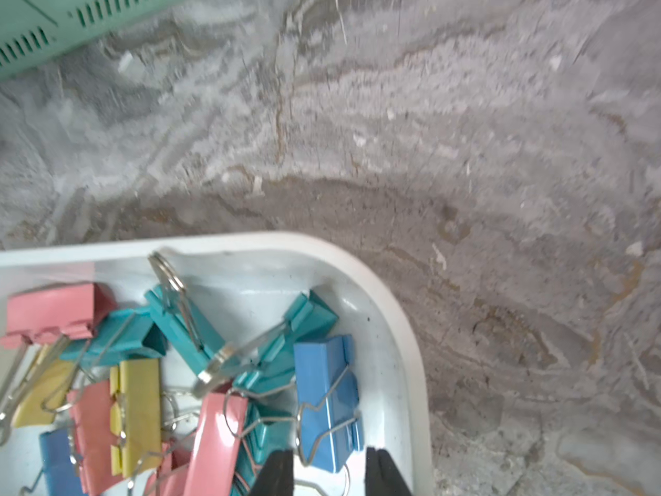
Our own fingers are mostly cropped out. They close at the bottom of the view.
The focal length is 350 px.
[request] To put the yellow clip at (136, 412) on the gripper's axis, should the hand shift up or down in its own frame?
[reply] Down
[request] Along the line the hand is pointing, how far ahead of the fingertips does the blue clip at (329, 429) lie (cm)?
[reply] 4.1 cm
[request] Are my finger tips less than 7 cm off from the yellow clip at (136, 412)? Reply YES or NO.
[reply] NO
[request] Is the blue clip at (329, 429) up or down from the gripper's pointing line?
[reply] Down
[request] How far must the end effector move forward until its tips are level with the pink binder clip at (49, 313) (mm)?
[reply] 93 mm
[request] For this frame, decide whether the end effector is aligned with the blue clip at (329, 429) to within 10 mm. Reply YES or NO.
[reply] NO
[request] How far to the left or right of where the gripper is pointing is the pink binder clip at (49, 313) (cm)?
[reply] Left 15.1 cm
